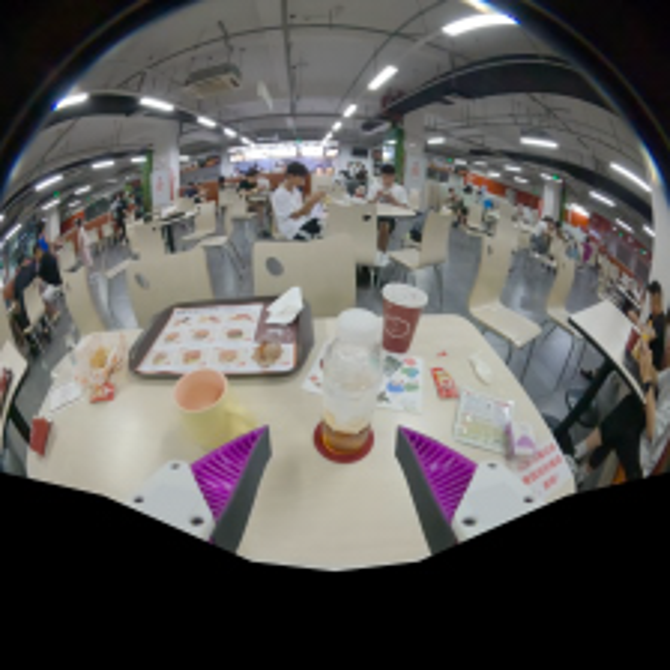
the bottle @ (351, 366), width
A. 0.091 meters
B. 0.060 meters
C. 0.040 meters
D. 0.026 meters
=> B
